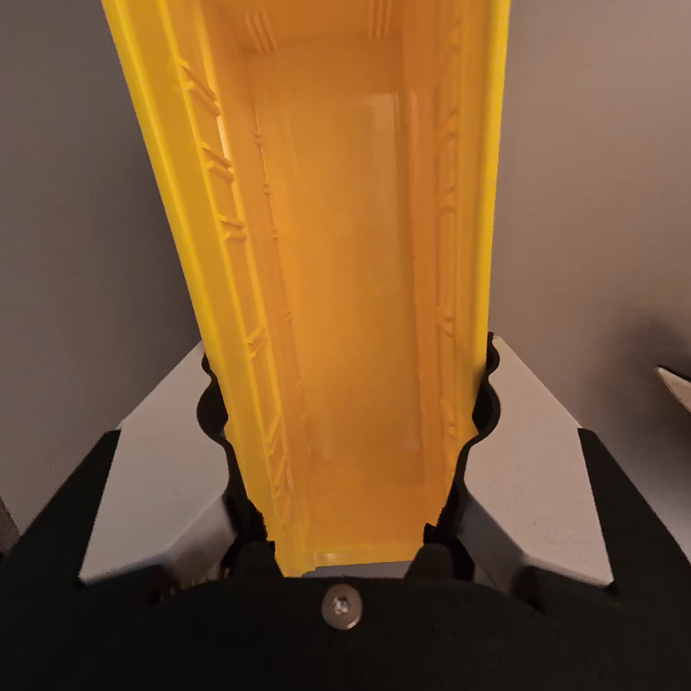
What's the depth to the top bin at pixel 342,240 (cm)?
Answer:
19.6 cm
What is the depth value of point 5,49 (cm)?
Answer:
21.5 cm
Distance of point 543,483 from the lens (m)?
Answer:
0.070 m
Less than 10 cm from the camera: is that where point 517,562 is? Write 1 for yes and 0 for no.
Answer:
1
